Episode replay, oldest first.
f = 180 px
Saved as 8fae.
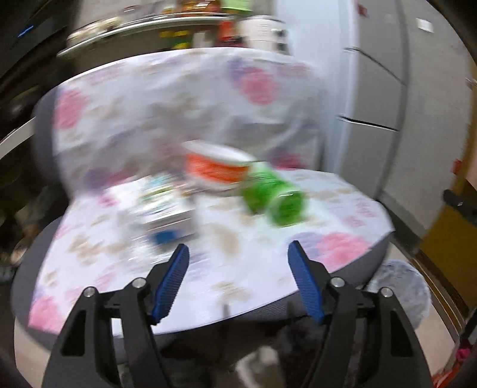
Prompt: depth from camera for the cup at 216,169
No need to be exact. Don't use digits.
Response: Thirty-four centimetres

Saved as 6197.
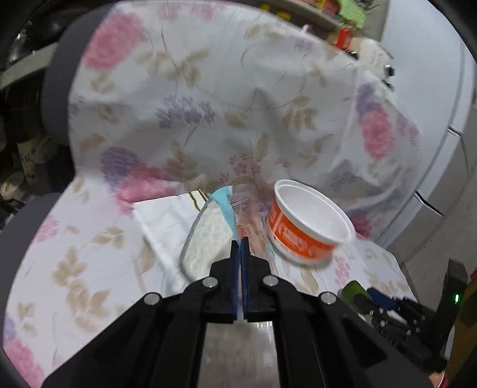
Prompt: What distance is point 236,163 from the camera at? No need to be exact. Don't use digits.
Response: Twenty-seven centimetres

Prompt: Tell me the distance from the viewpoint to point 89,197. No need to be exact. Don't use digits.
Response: Twenty-four centimetres

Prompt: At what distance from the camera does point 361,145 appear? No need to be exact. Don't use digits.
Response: Twenty-eight centimetres

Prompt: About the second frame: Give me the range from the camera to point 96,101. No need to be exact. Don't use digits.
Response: Eighteen centimetres

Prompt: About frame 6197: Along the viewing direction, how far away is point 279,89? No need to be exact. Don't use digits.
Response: Twenty-two centimetres

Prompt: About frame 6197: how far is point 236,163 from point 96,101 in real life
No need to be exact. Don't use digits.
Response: Twenty-four centimetres

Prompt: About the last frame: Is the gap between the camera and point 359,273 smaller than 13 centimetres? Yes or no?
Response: No

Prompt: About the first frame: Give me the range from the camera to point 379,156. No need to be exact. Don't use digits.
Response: Sixty-nine centimetres

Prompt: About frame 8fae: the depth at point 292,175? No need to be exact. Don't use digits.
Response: Forty-eight centimetres

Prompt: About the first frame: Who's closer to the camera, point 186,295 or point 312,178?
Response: Point 186,295

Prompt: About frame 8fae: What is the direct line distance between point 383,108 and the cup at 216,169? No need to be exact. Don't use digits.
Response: Seventy-seven centimetres

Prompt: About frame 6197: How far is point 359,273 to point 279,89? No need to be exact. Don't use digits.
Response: Thirty-five centimetres

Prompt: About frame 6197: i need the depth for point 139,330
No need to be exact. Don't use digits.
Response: Four centimetres

